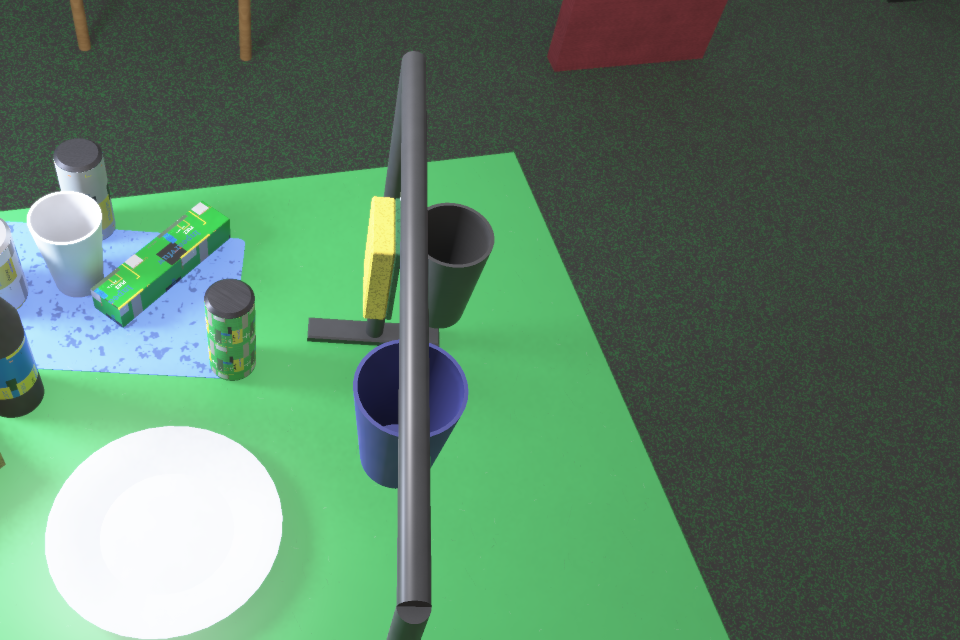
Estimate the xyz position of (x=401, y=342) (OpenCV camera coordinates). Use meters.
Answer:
(-0.056, 0.016, 0.720)

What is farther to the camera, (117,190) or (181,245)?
(117,190)

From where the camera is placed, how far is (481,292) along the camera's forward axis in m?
1.317

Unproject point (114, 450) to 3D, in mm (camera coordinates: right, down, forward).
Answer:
(-391, 140, 1089)

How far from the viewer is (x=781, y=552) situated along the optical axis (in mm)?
1992

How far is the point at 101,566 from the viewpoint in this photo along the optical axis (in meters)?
1.028

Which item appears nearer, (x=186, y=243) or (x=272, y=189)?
(x=186, y=243)

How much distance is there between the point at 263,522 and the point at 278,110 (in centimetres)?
157.5

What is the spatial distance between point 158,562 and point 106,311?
0.317 m

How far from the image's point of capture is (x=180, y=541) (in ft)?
3.472

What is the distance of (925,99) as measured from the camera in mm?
2903

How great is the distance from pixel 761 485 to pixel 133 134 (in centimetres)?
158.7

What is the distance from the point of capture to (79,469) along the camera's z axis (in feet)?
3.505

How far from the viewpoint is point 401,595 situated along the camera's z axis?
0.613 m

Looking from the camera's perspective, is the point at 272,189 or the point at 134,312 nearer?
the point at 134,312

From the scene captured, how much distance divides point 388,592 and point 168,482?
26.5 centimetres

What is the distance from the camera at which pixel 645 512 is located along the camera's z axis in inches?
46.19
